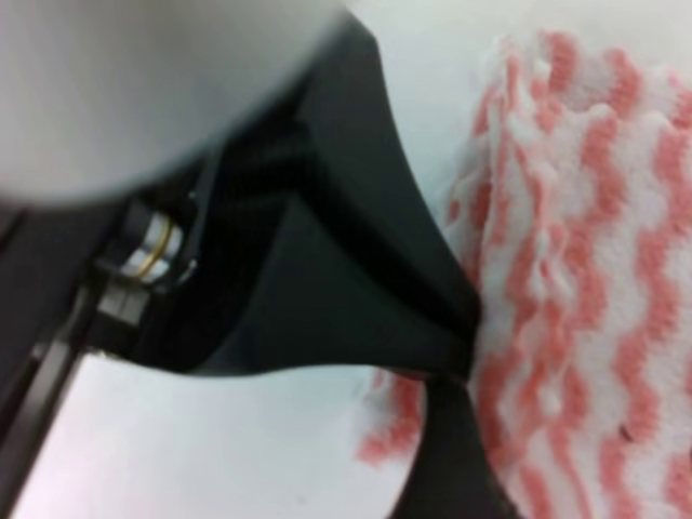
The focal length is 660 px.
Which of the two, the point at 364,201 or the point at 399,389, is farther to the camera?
the point at 399,389

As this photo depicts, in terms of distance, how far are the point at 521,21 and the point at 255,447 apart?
0.376 feet

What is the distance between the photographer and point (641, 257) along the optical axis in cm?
12.9

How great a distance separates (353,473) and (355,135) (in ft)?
0.285

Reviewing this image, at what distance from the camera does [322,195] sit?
8.2 cm

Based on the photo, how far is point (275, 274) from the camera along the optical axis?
0.076 m

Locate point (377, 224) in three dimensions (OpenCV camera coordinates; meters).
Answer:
(0.006, -0.007, 0.089)

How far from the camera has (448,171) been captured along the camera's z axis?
0.488 feet

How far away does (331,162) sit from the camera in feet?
0.263

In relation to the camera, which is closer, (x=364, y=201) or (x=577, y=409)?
(x=364, y=201)

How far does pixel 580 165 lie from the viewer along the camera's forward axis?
0.138 meters

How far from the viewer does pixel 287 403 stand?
0.494ft

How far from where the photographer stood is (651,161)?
0.132 meters

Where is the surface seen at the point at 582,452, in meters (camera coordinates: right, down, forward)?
(0.048, 0.034, 0.128)

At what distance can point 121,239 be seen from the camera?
0.071 meters

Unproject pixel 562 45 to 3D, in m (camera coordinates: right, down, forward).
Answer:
(0.050, -0.051, 0.146)

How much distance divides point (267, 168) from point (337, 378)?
0.257 feet

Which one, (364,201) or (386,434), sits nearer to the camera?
(364,201)

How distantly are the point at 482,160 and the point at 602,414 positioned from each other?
5.8cm

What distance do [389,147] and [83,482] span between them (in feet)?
0.384
